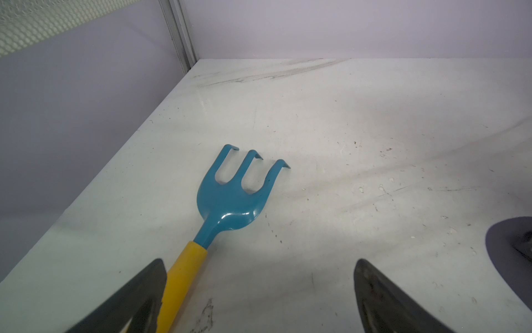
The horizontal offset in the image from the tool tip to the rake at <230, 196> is 0.03m left.
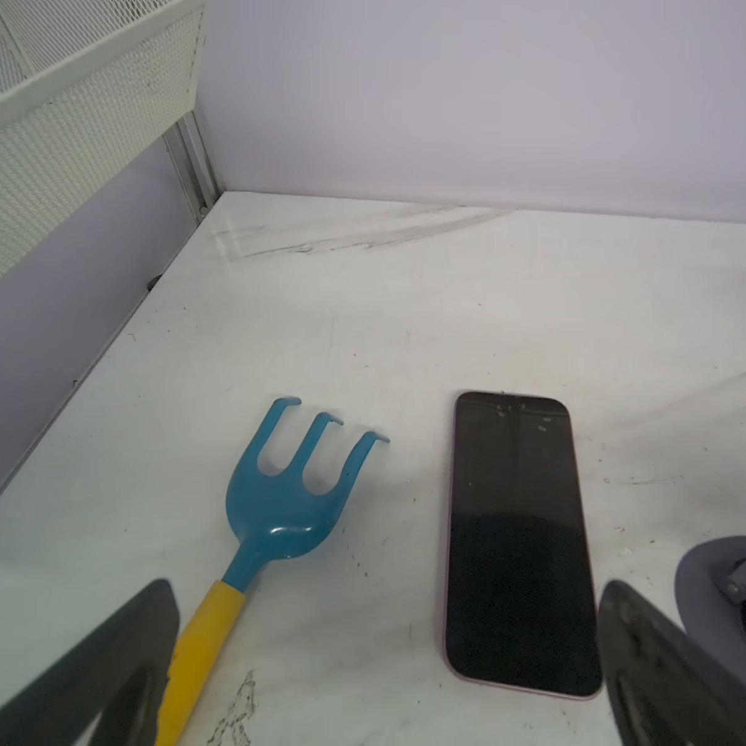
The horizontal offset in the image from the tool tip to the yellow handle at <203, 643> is 0.08m left.
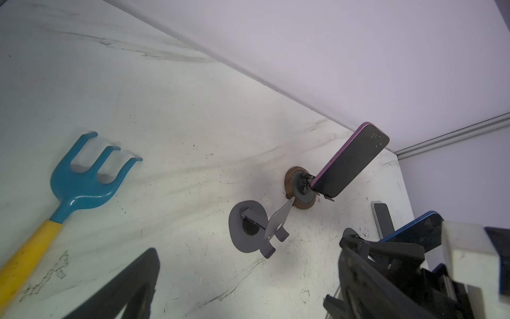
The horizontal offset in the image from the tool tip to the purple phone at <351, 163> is 0.18m right.
